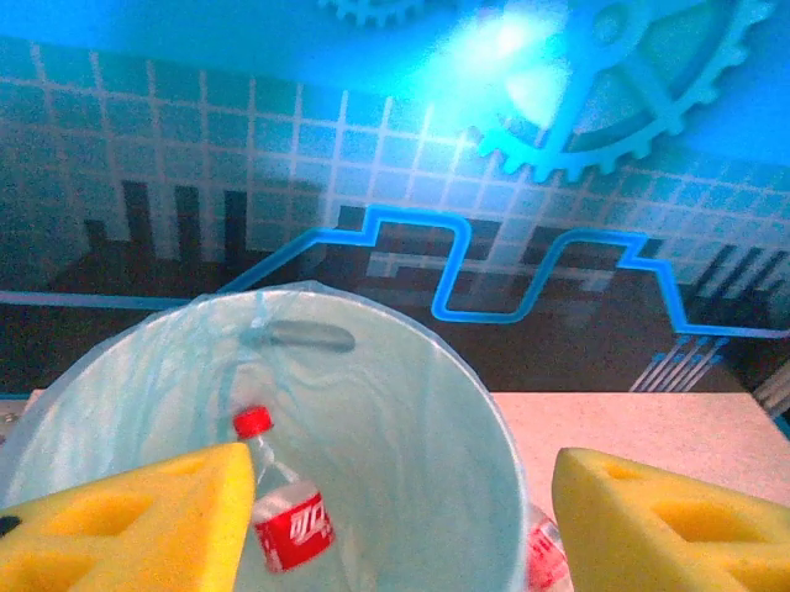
Query: Which vertical edge of the frame is the closest one to the red cap seen at (253, 419), left or right?
Result: Left
Query: Turn the image a quarter turn anticlockwise: which of the pink-labelled bottle seen at (294, 533) or the red cap seen at (253, 419) is then nearer the right-hand edge?
Result: The pink-labelled bottle
Query: Does the right half of the photo contain less or more of the red cap seen at (253, 419) than the left half?
Result: Less
